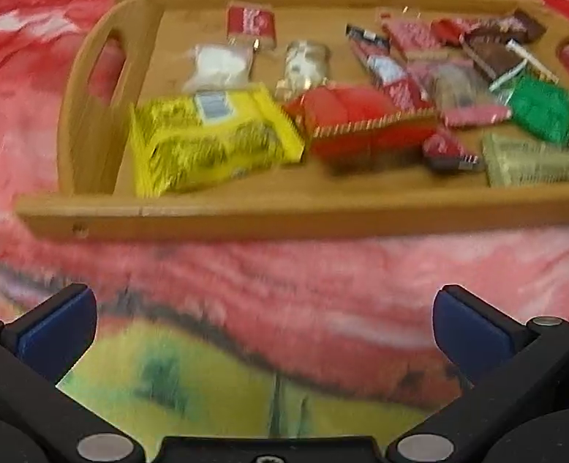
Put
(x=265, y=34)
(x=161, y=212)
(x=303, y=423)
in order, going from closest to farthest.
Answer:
(x=303, y=423) < (x=161, y=212) < (x=265, y=34)

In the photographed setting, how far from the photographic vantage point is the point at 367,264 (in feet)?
0.845

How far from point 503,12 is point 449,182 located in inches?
9.70

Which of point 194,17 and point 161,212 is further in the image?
point 194,17

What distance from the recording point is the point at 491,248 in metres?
0.263

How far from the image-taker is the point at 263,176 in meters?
0.282

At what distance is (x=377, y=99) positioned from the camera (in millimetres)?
264

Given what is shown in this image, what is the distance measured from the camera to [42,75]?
359 mm

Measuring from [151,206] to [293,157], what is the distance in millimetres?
79

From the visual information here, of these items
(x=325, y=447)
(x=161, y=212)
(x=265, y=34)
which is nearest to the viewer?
(x=325, y=447)

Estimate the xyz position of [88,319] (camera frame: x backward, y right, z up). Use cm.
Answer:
(-13.8, -5.1, -2.4)

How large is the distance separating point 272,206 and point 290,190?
0.036m

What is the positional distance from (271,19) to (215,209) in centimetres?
21.6

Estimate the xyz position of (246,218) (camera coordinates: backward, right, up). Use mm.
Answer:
(-249, -17, 6)

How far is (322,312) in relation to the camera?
24.2 centimetres

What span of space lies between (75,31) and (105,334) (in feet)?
0.914

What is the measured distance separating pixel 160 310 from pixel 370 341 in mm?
93

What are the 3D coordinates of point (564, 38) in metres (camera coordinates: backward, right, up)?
(-0.368, 0.222, 0.144)

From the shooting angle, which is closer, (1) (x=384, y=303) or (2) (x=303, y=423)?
(2) (x=303, y=423)

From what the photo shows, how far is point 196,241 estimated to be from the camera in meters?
0.259

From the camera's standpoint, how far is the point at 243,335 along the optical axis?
0.233m

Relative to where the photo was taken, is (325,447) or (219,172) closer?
(325,447)

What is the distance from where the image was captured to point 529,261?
10.18 inches
